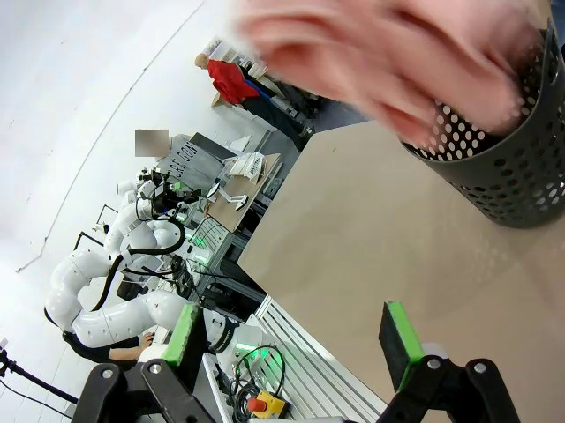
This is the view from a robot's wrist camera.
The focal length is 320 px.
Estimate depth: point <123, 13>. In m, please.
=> 3.492 m
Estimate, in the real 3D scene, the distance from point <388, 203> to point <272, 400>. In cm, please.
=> 58.2 cm
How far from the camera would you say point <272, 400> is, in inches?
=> 29.4 in
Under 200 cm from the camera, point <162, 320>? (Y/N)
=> Y
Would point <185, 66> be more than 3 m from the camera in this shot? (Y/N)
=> Y
